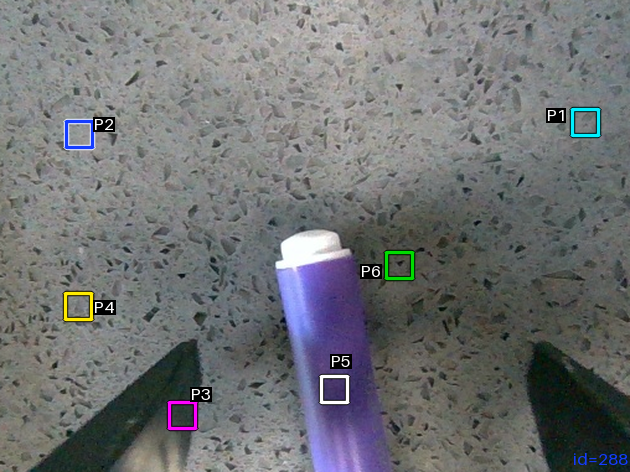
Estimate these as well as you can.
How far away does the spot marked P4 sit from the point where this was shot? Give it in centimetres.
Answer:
11.1
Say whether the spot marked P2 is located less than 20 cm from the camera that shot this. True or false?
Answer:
true
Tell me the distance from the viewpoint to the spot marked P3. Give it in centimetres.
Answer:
9.2
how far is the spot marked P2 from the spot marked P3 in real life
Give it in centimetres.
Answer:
6.7
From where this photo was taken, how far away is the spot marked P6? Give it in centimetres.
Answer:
10.5
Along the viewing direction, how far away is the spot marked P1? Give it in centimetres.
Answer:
10.3
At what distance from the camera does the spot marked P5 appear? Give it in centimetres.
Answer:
9.4
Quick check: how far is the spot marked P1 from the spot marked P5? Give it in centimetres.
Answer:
7.5
